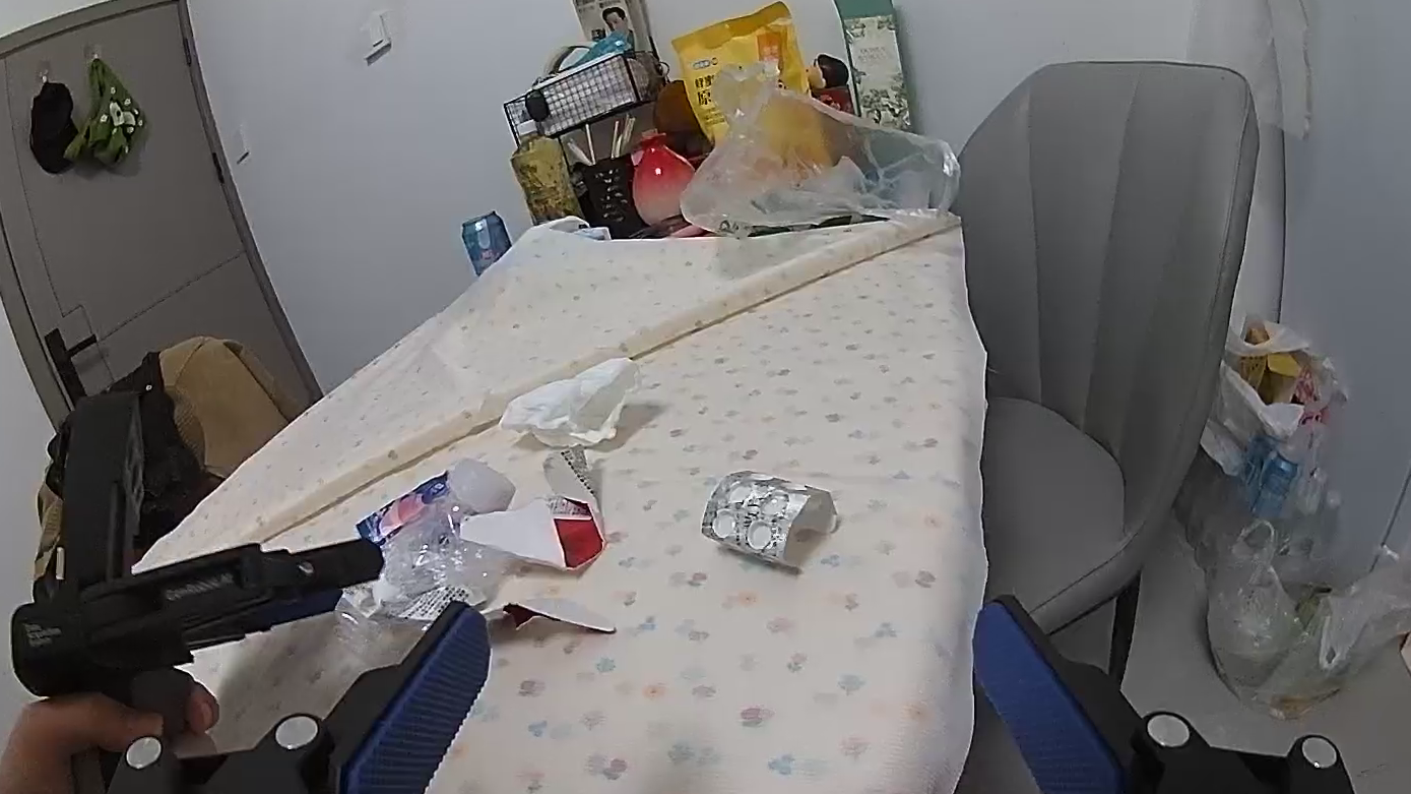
### If the gripper is at the image centre, which way, right or left, must it move in the image to get away from the grey chair @ (1102, 295)? Answer in JSON.
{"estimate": "left"}

### Sweeping a ruler's edge bottom-to-top across the picture, which object does it meet first, the grey chair @ (1102, 295) or the blister pack @ (765, 517)? Answer in JSON.
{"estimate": "the blister pack"}

### Which of the grey chair @ (1102, 295) or the bottle @ (411, 583) does not have the other one to its left, from the camera's view? Answer in JSON.
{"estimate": "the bottle"}

### For someone opposite the camera, to bring the blister pack @ (765, 517) closer to the bottle @ (411, 583), should I say move it to your right or left? Answer in JSON.
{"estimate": "right"}

